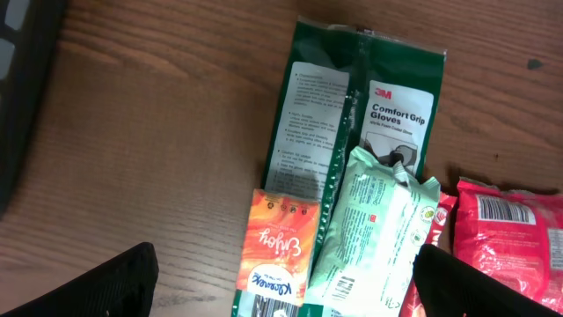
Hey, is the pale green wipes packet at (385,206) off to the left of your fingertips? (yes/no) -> no
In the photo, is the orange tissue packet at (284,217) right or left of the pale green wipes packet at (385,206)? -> left
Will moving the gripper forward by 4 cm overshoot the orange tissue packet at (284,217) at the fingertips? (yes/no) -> no
